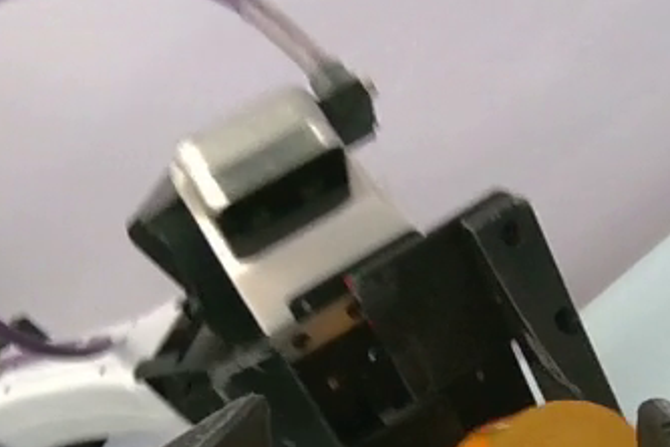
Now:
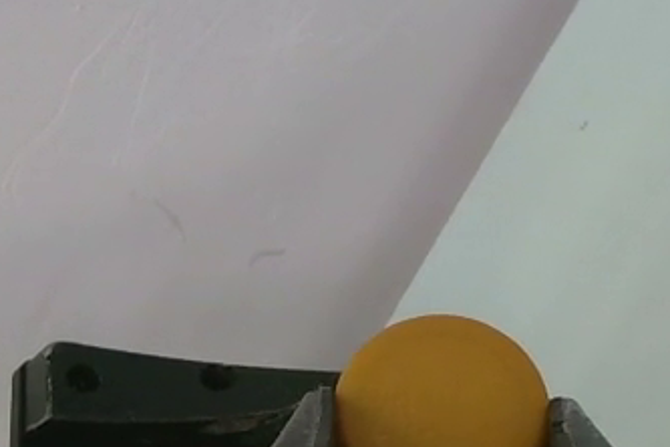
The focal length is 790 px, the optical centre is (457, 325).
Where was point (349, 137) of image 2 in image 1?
[559, 175]
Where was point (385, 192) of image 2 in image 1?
[573, 233]
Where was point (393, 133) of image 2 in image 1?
[598, 184]
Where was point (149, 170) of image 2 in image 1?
[385, 149]
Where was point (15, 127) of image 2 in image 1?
[294, 80]
